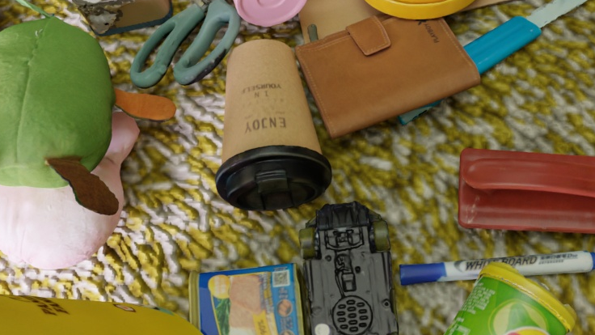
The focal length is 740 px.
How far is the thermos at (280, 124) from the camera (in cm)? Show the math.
Edge pixels: (273, 39), (273, 211)
Physical size across the view ~ 14.1 cm
Size in pixels = 211 - 39 = 172 px
Distance = focal length * physical size / size in pixels = 740 * 14.1 / 172 = 60.7 cm
